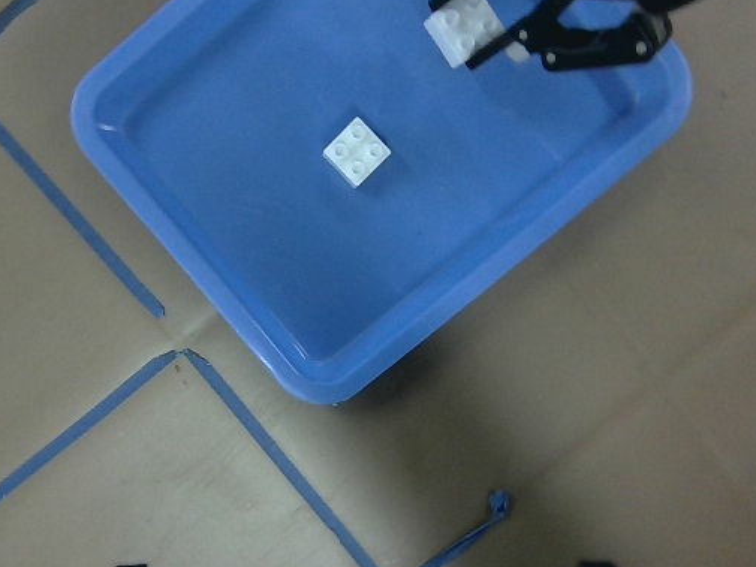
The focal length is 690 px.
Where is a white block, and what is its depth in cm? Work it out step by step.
Position in the image: (357, 153)
Opposite edges: (338, 170), (375, 133)
Size in the image = sqrt((375 - 338)^2 + (170 - 133)^2) = 52 px
Physical size: about 3.4 cm
Distance from the camera = focal length * physical size / size in the image = 690 * 3.4 / 52 = 45.1 cm
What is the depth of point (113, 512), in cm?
50.1
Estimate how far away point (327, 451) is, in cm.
49.9
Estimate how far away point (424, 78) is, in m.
0.47
